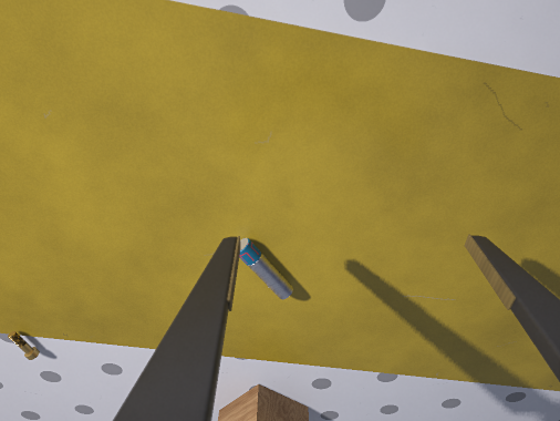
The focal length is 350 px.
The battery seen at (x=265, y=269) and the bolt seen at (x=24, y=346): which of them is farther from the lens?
The bolt
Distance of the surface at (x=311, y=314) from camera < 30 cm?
Yes
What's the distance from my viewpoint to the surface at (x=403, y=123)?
15.6 cm
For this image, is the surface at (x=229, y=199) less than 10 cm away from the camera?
No
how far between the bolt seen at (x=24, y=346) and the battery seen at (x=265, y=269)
18.2 cm
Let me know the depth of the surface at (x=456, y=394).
28.4 cm
